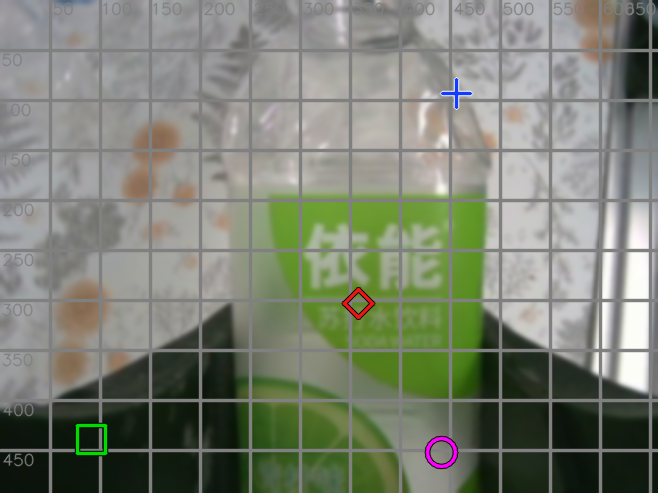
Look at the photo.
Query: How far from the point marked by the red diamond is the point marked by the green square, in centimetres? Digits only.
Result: 5.0
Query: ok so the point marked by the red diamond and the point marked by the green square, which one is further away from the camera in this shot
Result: point marked by the red diamond
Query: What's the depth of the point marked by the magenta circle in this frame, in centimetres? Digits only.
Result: 9.7
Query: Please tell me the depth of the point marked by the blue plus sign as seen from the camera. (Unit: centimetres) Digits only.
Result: 10.7
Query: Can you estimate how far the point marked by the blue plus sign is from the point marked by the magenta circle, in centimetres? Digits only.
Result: 7.4
